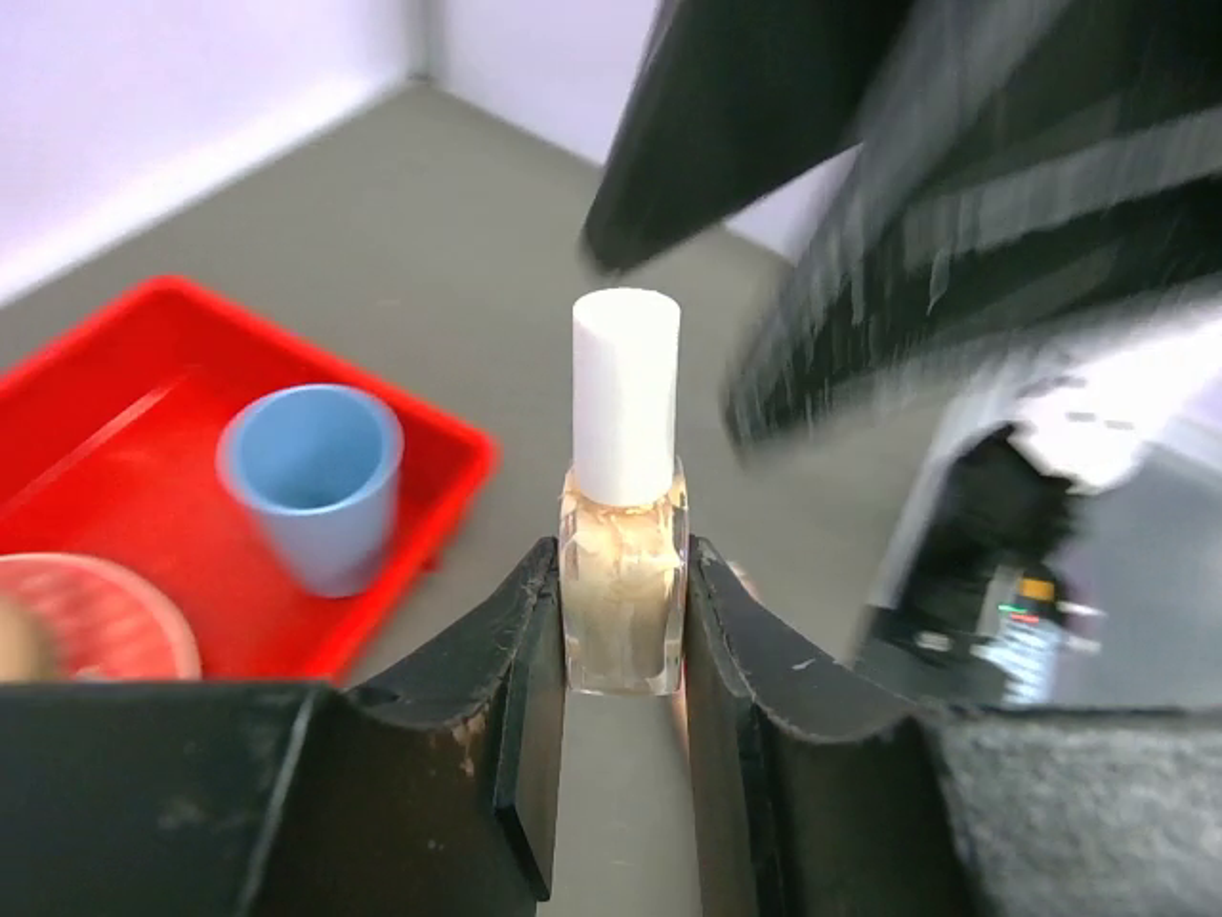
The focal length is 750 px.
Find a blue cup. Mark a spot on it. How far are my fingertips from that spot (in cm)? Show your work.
Where the fingertips would meet: pixel (625, 556), depth ≈ 14.9 cm
Blue cup: pixel (312, 457), depth ≈ 46.3 cm
Ahead = object depth − fingertip depth = 46.3 − 14.9 = 31.4 cm
Right of the fingertips ≈ -19.3 cm
Down from the fingertips ≈ -2.1 cm
Distance = √(ahead² + right² + down²) = √(31.4² + (-19.3)² + (-2.1)²) = 36.9 cm
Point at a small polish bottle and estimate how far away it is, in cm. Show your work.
Pixel: (625, 488)
Edge pixels: (564, 491), (684, 491)
Size in pixels = 684 − 564 = 120 px
True size ≈ 1.9 cm
Depth = focal length × true size ÷ size in pixels = 750 × 1.9 ÷ 120 = 11.9 cm
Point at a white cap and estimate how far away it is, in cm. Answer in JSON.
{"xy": [625, 329], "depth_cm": 9.9}
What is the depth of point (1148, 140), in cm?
9.4
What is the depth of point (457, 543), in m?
0.532
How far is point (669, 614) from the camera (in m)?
0.117
